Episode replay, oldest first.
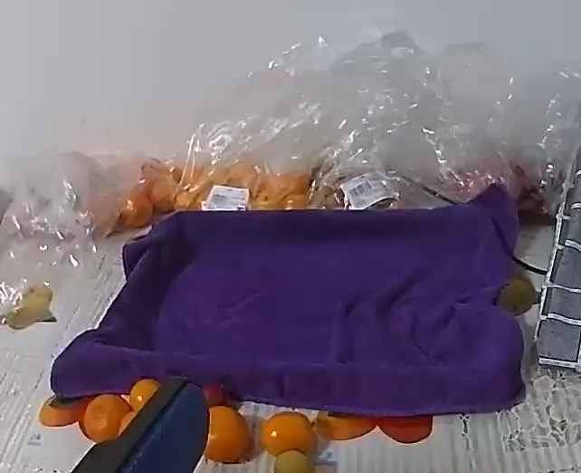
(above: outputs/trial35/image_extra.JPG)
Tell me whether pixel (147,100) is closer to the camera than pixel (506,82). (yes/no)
No
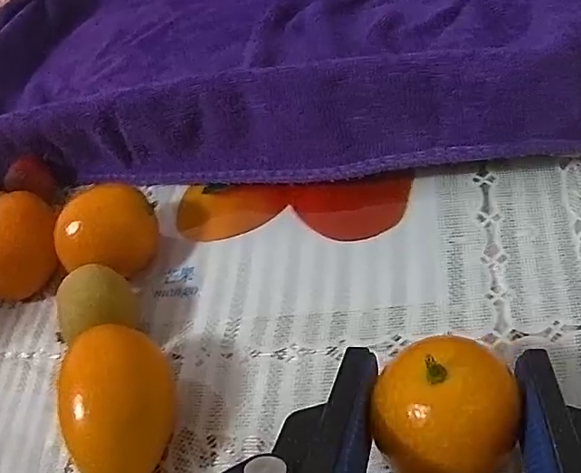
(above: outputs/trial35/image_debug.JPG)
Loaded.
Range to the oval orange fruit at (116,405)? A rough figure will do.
12cm
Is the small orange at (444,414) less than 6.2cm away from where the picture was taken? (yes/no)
No
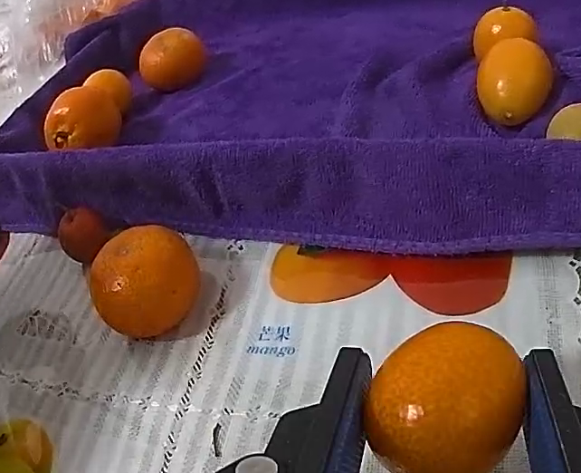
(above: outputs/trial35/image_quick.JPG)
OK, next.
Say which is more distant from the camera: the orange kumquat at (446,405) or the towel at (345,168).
The towel
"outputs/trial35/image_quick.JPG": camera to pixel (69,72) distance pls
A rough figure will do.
34cm
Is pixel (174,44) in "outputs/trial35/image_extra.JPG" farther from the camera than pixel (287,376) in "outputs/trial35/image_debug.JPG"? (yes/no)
Yes
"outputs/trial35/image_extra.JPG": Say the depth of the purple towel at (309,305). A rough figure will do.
49cm
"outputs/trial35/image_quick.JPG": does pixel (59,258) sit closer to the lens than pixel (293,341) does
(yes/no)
No
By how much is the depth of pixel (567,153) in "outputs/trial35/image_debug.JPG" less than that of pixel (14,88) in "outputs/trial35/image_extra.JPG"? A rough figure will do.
58cm
